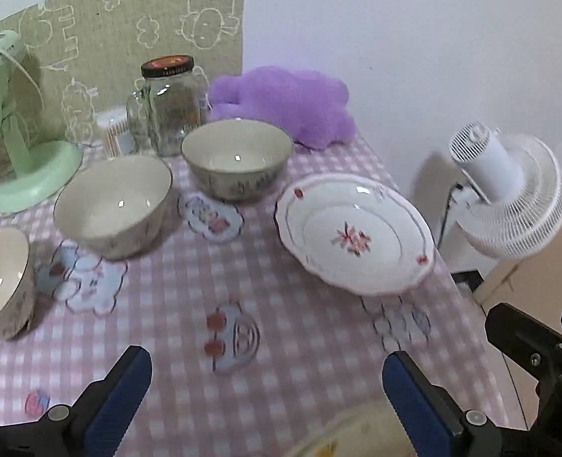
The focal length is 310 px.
**Question:** Find the distance between the spot at pixel x=459, y=105 and the camera. Tell me briefly.
**Answer:** 22.2 in.

**Question:** Find the distance between the spot at pixel x=469, y=219 and the camera. Tell me briefly.
**Answer:** 22.0 in.

**Question:** Find the distance between the spot at pixel x=429, y=396 and the camera. Tell me briefly.
**Answer:** 2.9 in.

**Question:** Find the distance between the spot at pixel x=390, y=408 and the camera. Tell me briefly.
**Answer:** 6.9 in.

**Question:** Find the distance between the spot at pixel x=106, y=341 and the camera. Tell me briefly.
**Answer:** 9.0 in.

**Question:** Find the distance between the spot at pixel x=168, y=158 and the camera. Tell me briefly.
**Answer:** 16.7 in.

